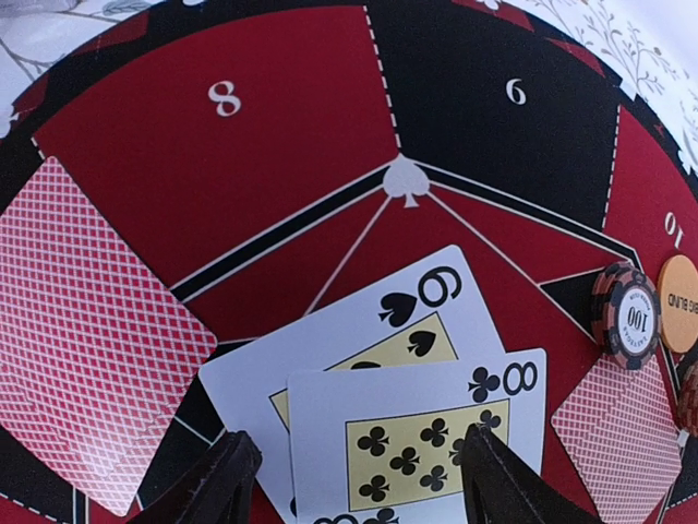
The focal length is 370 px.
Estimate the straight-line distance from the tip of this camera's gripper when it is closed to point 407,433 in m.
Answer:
0.02

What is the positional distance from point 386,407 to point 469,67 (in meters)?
0.13

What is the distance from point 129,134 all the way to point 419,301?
10.7cm

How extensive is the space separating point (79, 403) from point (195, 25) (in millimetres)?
134

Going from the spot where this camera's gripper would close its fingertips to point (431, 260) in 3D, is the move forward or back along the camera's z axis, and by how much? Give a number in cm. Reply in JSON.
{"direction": "forward", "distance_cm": 2.0}

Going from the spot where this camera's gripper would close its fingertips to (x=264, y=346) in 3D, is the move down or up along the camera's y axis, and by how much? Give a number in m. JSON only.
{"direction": "up", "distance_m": 0.028}

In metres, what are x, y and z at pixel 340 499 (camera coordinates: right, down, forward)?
(-0.003, 0.073, 0.098)

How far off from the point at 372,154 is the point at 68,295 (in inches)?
4.16

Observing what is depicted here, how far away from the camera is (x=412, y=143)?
11.8cm

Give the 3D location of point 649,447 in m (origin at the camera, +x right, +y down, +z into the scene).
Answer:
(0.143, 0.089, 0.122)

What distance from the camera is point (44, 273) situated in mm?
90

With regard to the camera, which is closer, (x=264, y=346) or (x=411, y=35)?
(x=264, y=346)

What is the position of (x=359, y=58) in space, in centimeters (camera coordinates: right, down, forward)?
(0.3, -7.1, 11.9)

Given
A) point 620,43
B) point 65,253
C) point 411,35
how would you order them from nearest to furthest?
point 65,253
point 411,35
point 620,43

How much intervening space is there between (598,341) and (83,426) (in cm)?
18.1

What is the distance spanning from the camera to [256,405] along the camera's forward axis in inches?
3.85

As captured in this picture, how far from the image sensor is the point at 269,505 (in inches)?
3.71

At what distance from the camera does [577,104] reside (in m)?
0.14

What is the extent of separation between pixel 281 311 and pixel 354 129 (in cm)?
6.1

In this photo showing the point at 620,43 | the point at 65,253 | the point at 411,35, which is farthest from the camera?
the point at 620,43

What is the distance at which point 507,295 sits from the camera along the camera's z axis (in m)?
0.12

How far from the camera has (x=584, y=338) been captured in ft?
0.40

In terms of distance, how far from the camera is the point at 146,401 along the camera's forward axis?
0.301ft

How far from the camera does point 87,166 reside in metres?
0.10

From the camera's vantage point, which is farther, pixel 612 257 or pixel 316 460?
pixel 612 257

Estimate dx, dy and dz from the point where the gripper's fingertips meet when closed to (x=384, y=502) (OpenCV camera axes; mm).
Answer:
(9, 24, 6)
